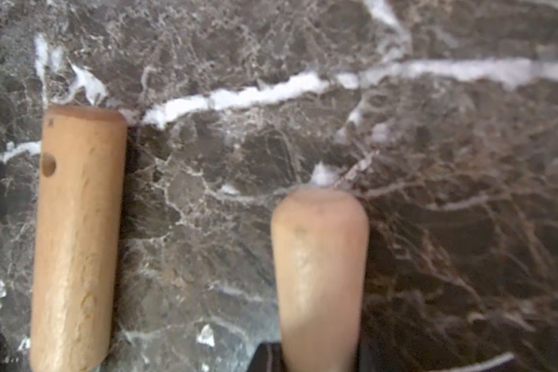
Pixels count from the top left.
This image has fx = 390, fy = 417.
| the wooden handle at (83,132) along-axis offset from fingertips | 40 mm. |
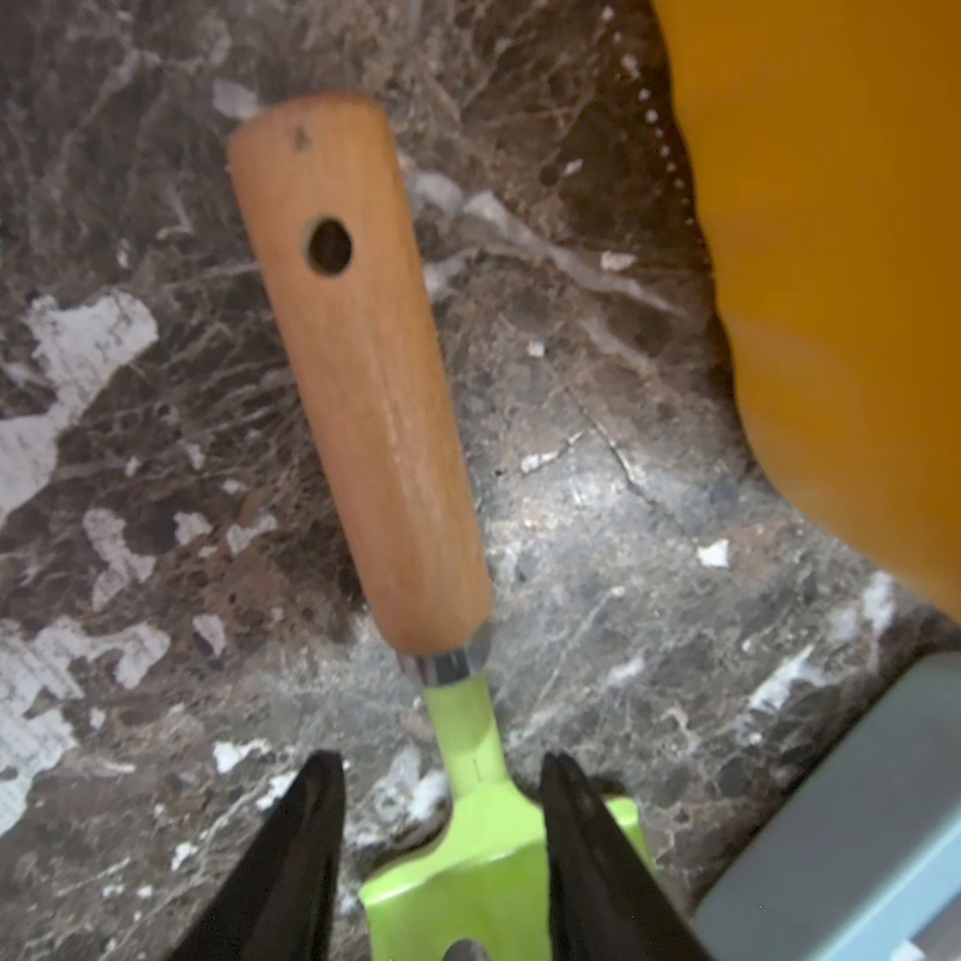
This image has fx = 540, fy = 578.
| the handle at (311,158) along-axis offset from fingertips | 15 mm. |
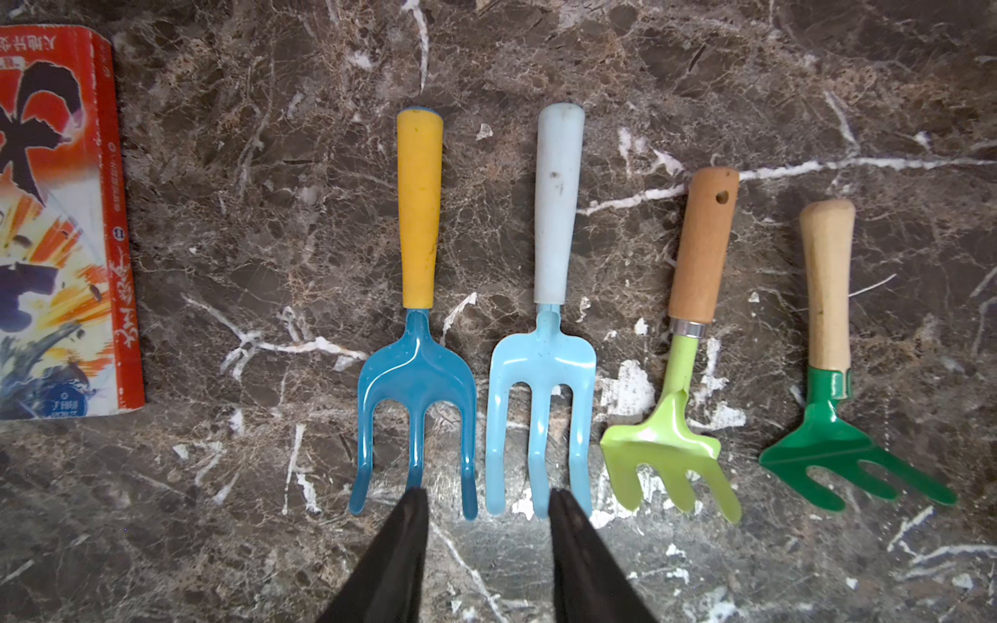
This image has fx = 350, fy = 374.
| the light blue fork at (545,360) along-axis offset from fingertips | 109 mm. |
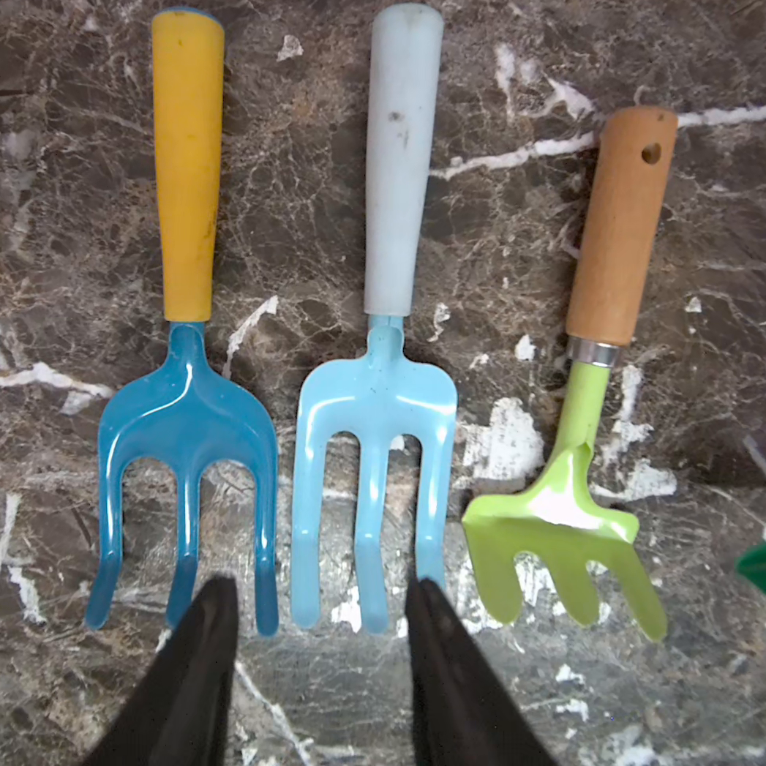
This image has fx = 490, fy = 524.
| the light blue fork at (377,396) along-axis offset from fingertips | 97 mm. |
